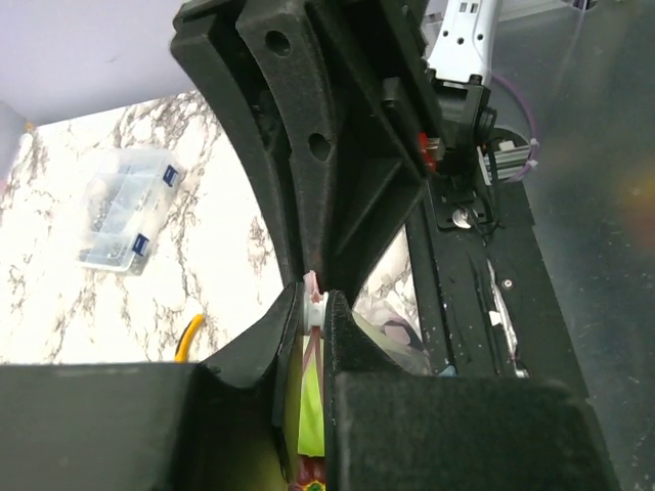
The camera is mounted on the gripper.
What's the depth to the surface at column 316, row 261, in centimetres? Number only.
15
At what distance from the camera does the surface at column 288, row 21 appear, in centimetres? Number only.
11
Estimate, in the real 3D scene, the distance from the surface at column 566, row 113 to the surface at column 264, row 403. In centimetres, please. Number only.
63
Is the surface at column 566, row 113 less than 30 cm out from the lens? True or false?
false
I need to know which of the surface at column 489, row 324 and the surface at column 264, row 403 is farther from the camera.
surface at column 489, row 324
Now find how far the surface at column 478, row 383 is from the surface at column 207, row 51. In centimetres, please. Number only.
13
